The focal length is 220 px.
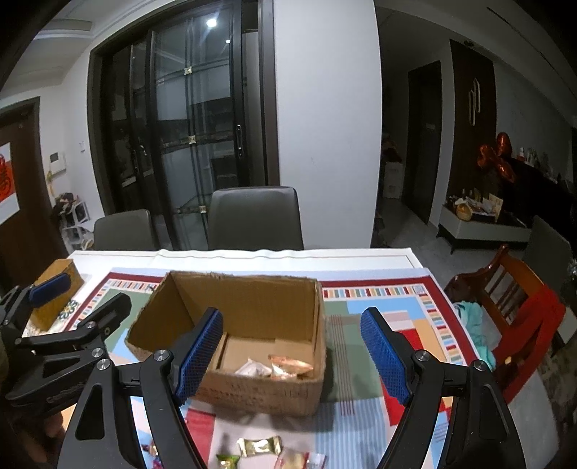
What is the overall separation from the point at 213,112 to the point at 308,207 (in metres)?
0.875

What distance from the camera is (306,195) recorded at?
4.280 feet

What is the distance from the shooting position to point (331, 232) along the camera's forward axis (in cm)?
142.3

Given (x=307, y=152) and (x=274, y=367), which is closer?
(x=274, y=367)

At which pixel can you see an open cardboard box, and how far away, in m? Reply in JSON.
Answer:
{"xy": [252, 299], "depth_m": 0.321}

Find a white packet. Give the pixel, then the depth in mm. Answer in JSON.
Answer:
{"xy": [252, 368], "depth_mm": 291}

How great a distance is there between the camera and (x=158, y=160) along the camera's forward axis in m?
1.306

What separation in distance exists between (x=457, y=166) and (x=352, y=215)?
1551 mm

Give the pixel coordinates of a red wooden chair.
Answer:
[516,307]

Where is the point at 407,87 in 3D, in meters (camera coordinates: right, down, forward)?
(1.691, -2.355, 2.276)

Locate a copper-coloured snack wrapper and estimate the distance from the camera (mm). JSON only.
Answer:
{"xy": [290, 364], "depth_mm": 285}

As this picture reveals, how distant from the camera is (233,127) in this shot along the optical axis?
1.193 m

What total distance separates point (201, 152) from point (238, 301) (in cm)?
131.4

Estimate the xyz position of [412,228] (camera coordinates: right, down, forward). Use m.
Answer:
(1.425, -0.239, 2.360)

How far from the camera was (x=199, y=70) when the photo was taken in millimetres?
991

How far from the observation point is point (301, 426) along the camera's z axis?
239mm

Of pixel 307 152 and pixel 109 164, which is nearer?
pixel 307 152

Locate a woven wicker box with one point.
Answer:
[73,283]

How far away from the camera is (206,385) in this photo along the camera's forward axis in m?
0.204

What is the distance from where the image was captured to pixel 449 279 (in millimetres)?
1549

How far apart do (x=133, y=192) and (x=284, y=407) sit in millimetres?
2260

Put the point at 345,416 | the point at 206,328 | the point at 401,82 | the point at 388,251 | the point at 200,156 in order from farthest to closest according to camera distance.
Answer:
the point at 401,82 > the point at 200,156 > the point at 388,251 > the point at 345,416 > the point at 206,328
